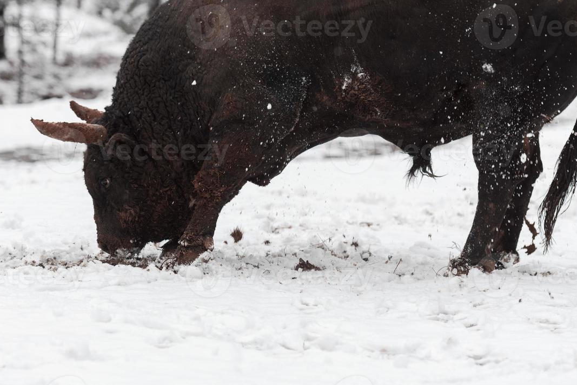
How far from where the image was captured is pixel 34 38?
3124 centimetres

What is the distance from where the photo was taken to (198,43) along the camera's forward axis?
6.66 metres

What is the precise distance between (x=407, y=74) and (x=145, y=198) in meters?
2.71

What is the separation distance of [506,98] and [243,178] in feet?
7.73

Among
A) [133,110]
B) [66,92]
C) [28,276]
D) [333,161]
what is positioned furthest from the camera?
[66,92]

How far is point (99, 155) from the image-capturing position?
693 centimetres

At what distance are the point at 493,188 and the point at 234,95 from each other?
236 cm

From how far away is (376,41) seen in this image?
20.2 feet

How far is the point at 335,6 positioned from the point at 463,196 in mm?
6392

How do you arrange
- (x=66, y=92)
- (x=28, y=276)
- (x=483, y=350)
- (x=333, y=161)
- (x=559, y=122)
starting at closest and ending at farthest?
(x=483, y=350) < (x=28, y=276) < (x=333, y=161) < (x=559, y=122) < (x=66, y=92)

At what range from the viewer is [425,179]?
13224 millimetres

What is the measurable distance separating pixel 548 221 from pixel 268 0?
10.5 ft

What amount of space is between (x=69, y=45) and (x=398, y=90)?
29.7 meters

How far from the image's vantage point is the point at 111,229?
7004 mm

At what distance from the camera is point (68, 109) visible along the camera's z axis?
904 inches

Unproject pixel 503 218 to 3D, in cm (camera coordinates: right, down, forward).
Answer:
(191, 23, 669)

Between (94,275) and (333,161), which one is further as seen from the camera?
(333,161)

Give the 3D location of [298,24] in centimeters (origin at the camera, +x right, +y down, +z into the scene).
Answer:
(8, -145, 633)

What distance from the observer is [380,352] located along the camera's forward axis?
4.44 metres

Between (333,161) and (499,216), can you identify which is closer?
(499,216)

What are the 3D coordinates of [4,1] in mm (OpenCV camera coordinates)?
(-10567, -7072, 26651)

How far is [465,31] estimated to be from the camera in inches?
238

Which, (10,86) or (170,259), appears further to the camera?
(10,86)
